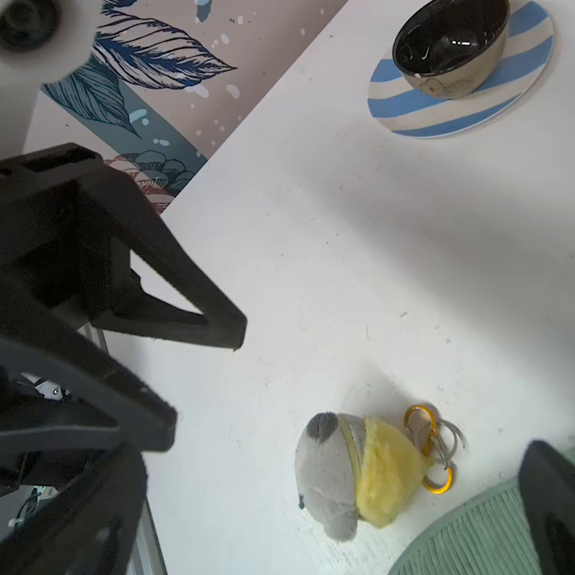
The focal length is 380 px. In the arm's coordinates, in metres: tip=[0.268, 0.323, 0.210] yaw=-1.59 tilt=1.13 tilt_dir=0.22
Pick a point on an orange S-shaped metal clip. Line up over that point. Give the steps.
Orange S-shaped metal clip: at (433, 441)
Spot straight below the gripper: (465, 504)
Offset right in the picture ≈ -0.020 m
Offset up in the picture ≈ 0.036 m
Picture right, in the arm's axes = (cos(yaw), sin(yaw)) = (cos(-1.59), sin(-1.59)) = (-0.019, -1.000)
Picture up, in the arm's axes = (-sin(yaw), cos(yaw)) = (1.000, -0.019)
Move = offset right · picture right + offset up · picture up = -0.020 · (-0.019, -1.000) + 0.036 · (1.000, -0.019) = (0.036, 0.019) m
Goal = tip + move = (0.268, 0.323) + (0.036, 0.019) = (0.304, 0.342) m
Length of the move = √(0.036² + 0.019²) = 0.041 m
Lined up already (within 0.02 m)? 0.041 ≥ 0.02, so no
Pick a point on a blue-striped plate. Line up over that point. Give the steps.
Blue-striped plate: at (421, 115)
Spot straight below the gripper: (465, 504)
Offset right in the picture ≈ 0.014 m (as if seen from straight overhead; perspective puts the point's pixel left of the landing spot)
Offset up in the picture ≈ 0.332 m
Picture right, in the arm's axes = (cos(yaw), sin(yaw)) = (cos(-1.59), sin(-1.59)) = (-0.019, -1.000)
Picture up, in the arm's axes = (-sin(yaw), cos(yaw)) = (1.000, -0.019)
Move = offset right · picture right + offset up · picture up = 0.014 · (-0.019, -1.000) + 0.332 · (1.000, -0.019) = (0.332, -0.020) m
Goal = tip + move = (0.268, 0.323) + (0.332, -0.020) = (0.600, 0.303) m
Length of the move = √(0.332² + (-0.020)²) = 0.333 m
Lined up already (within 0.02 m)? 0.333 ≥ 0.02, so no
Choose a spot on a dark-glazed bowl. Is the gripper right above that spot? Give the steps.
Dark-glazed bowl: at (448, 45)
Spot straight below the gripper: (465, 504)
Offset right in the picture ≈ 0.058 m (as if seen from straight overhead; perspective puts the point's pixel left of the landing spot)
Offset up in the picture ≈ 0.380 m
Picture right, in the arm's axes = (cos(yaw), sin(yaw)) = (cos(-1.59), sin(-1.59)) = (-0.019, -1.000)
Picture up, in the arm's axes = (-sin(yaw), cos(yaw)) = (1.000, -0.019)
Move = offset right · picture right + offset up · picture up = 0.058 · (-0.019, -1.000) + 0.380 · (1.000, -0.019) = (0.379, -0.065) m
Goal = tip + move = (0.268, 0.323) + (0.379, -0.065) = (0.647, 0.258) m
Length of the move = √(0.379² + (-0.065)²) = 0.385 m
Lined up (within 0.02 m)? 0.385 ≥ 0.02, so no
